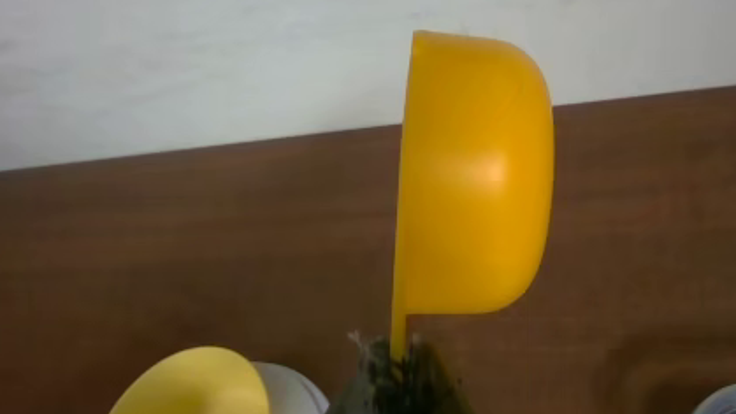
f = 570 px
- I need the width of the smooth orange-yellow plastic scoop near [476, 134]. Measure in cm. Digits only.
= 2.7
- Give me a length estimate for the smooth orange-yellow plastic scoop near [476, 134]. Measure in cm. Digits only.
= 5.3
